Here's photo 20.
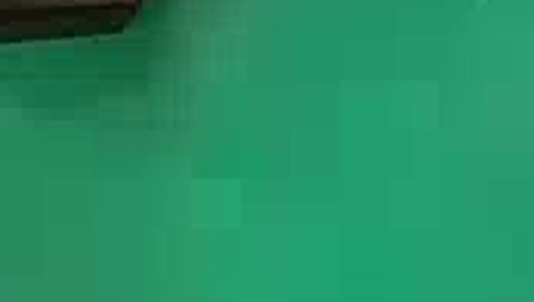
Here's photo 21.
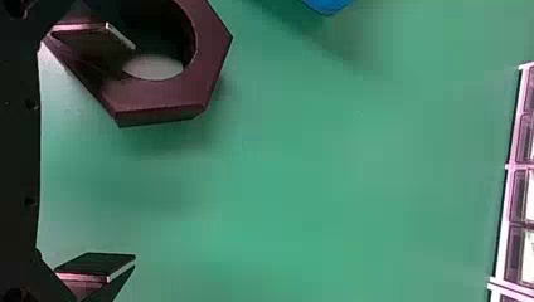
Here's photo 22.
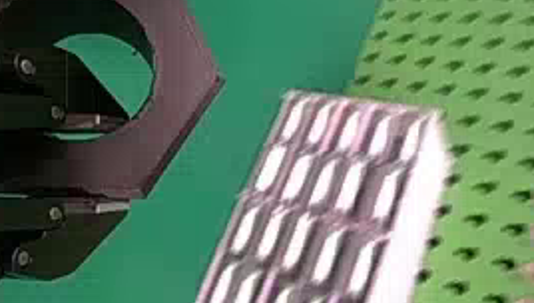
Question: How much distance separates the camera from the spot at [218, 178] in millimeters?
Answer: approx. 553 millimeters

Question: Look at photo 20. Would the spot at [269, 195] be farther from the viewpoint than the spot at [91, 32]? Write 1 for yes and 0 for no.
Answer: 1

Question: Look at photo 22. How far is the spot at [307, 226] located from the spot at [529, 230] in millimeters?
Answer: approx. 299 millimeters

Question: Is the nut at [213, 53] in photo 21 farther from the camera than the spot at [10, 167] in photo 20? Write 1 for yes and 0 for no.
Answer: 0

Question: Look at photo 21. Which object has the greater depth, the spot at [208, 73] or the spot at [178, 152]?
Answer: the spot at [178, 152]

